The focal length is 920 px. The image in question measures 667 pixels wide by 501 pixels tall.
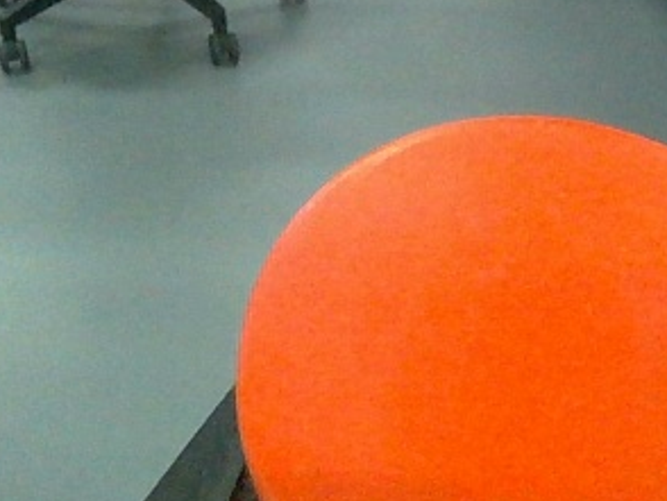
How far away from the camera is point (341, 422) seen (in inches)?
2.48

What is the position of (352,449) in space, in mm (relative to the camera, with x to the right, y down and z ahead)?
(1, 13, 62)

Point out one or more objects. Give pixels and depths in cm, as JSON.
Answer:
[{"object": "orange-capped capacitor", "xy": [561, 409], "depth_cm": 6.1}]

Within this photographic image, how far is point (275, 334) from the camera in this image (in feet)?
0.218

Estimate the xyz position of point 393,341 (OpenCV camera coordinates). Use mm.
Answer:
(4, 6, 64)

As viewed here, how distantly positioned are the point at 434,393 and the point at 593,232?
1.6 cm

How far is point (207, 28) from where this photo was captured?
1.774 m

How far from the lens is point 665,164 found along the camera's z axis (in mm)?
68

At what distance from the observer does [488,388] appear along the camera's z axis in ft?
0.202

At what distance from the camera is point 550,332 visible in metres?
0.062

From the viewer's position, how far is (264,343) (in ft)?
0.218

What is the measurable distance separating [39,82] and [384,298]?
1.625 meters

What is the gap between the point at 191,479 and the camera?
0.077m
